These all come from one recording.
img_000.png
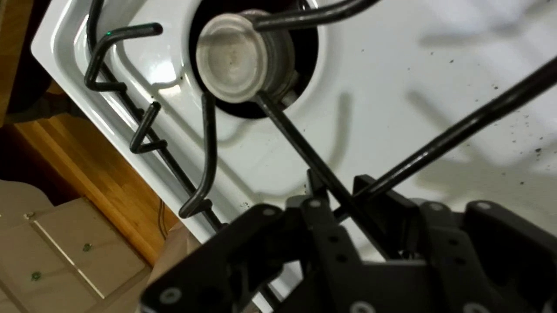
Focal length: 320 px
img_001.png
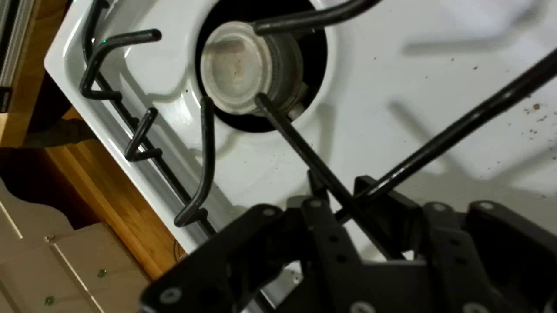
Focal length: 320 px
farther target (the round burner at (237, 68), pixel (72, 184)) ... pixel (72, 184)
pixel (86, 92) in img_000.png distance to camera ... 26.7 cm
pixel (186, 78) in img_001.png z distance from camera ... 24.9 cm
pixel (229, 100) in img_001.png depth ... 22.1 cm
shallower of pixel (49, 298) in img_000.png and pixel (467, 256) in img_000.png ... pixel (467, 256) in img_000.png
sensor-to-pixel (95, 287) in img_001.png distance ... 142.3 cm
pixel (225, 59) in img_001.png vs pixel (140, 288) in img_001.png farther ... pixel (140, 288) in img_001.png
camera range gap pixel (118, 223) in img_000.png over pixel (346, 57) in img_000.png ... 145.0 cm
